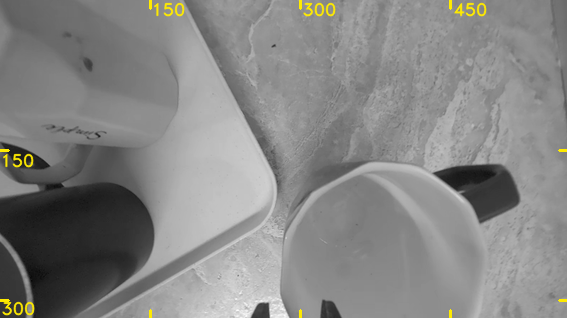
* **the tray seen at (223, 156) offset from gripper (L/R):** Left by 65mm.
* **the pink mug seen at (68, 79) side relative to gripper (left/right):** Left.
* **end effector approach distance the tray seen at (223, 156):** 131mm.
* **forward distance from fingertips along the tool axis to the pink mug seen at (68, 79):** 58mm.
